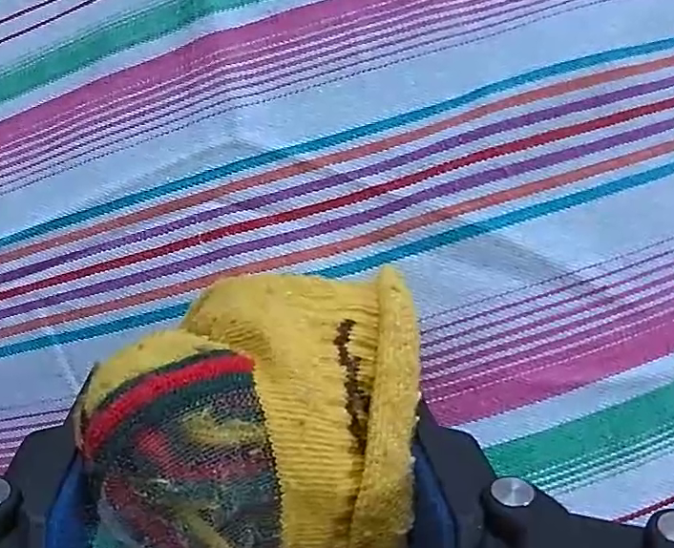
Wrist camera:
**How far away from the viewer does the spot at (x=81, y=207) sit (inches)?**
It's about 5.5 in away.

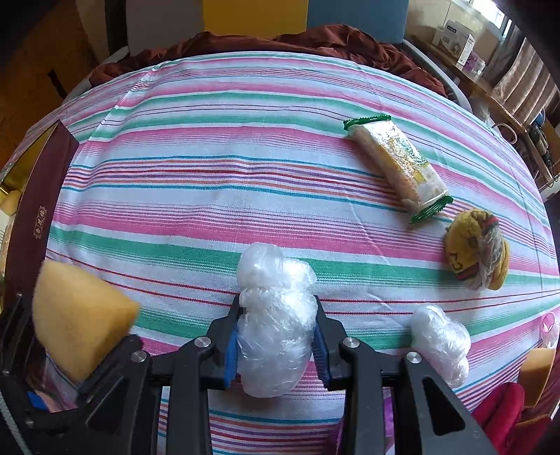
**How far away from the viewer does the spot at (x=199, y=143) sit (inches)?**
It's about 6.4 in away.

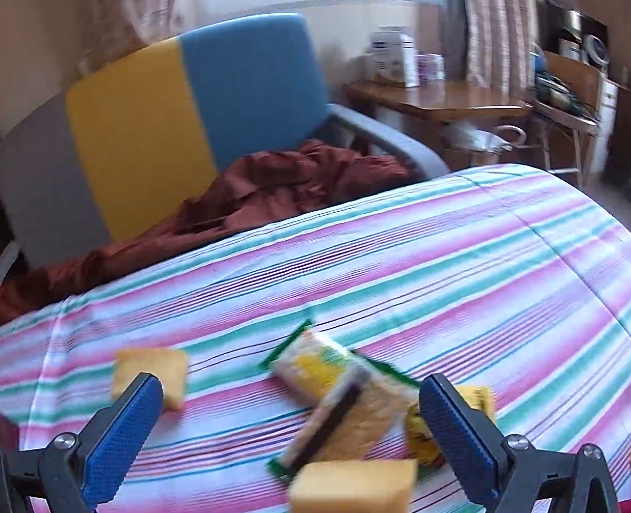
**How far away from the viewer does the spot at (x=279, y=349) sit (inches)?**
It's about 10.3 in away.

